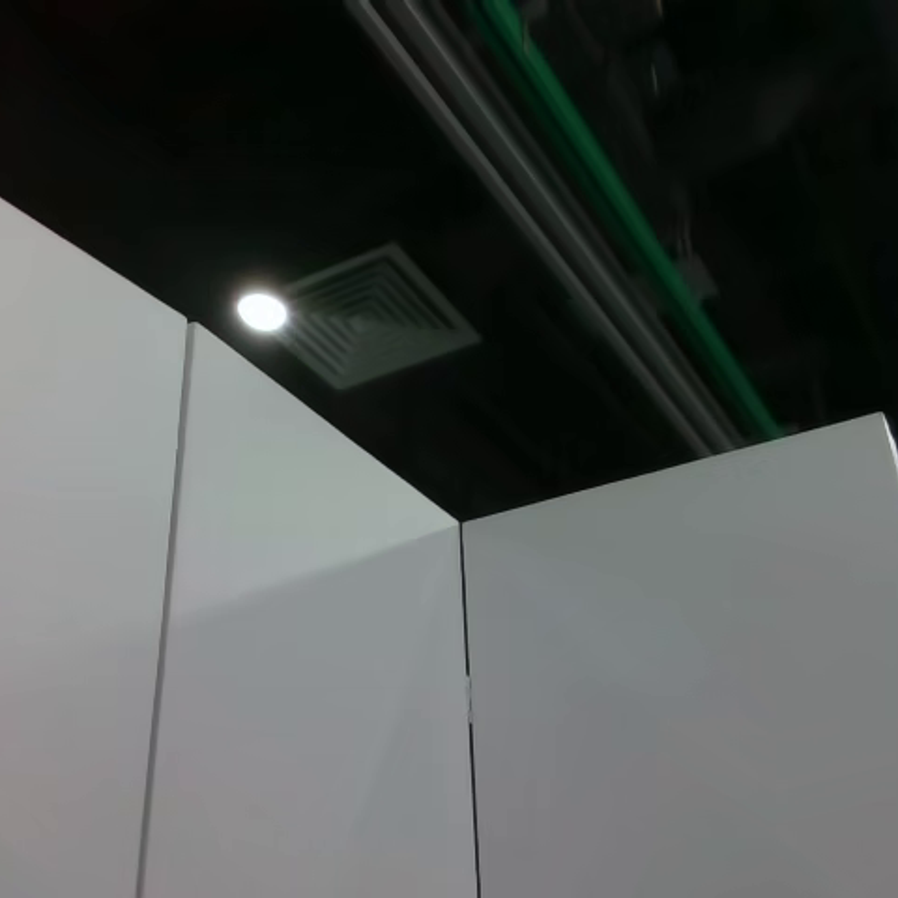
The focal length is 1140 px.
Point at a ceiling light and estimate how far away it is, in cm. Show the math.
Location: (260, 309)
Edges: (238, 312), (287, 312)
Span in pixels = 287 − 238 = 49 px
Physical span ≈ 15.0 cm
Distance = focal length × physical span ÷ span in pixels = 1140 × 15.0 ÷ 49 = 349.0 cm
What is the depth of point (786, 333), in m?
4.431
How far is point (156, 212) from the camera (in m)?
3.028
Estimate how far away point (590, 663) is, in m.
1.025
